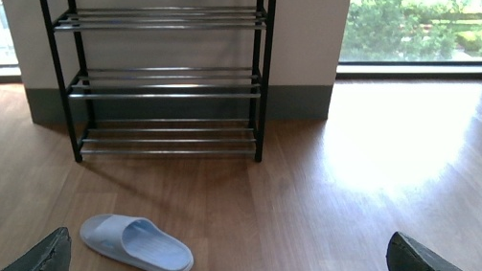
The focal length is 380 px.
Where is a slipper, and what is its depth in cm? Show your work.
Pixel: (133, 241)
Edge pixels: (130, 263), (147, 219)
Size in pixels = √((147 - 130)² + (263 - 219)²) = 47 px
True size ≈ 9.2 cm
Distance from the camera = focal length · true size / size in pixels = 380 · 9.2 / 47 = 74.4 cm
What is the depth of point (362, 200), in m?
0.90
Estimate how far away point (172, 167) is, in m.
1.01
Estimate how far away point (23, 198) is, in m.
0.90
